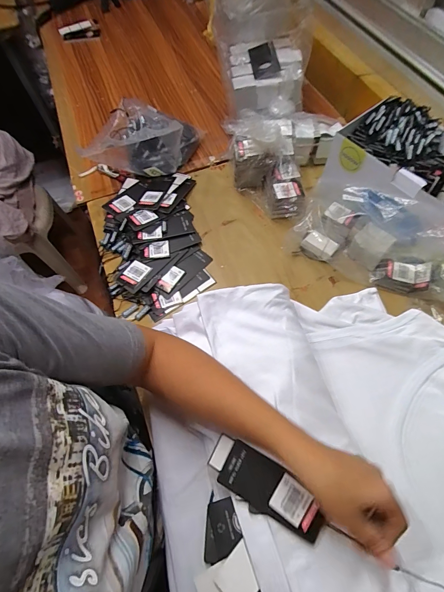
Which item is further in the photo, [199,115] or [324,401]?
[199,115]

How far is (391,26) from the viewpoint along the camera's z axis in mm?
690

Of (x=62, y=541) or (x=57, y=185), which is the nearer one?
(x=62, y=541)

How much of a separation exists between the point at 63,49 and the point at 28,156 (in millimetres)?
485

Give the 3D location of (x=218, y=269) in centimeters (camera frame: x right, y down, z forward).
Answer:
(-0.6, -4.5, 54.3)

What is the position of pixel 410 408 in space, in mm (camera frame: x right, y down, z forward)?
(254, 152, 430)

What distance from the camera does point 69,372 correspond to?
26.0cm

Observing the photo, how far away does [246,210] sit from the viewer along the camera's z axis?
598 mm

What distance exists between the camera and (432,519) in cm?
37.1

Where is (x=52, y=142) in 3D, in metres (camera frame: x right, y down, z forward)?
(-0.755, -0.683, 1.421)

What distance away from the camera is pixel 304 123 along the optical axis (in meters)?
0.607

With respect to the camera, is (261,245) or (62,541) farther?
(261,245)

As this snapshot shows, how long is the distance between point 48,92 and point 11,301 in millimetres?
1331

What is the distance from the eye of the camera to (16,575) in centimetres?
16.8

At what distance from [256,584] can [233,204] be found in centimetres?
54.7

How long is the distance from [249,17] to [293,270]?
394 millimetres

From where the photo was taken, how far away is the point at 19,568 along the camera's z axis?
6.65 inches

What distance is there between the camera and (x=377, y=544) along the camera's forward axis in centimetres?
26.5

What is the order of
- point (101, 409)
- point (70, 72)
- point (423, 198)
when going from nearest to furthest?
point (101, 409) → point (423, 198) → point (70, 72)

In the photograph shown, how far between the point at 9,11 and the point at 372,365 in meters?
1.452

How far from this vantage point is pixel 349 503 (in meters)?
0.264

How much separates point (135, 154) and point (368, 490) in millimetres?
623

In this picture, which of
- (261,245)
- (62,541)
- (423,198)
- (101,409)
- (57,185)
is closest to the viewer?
(62,541)
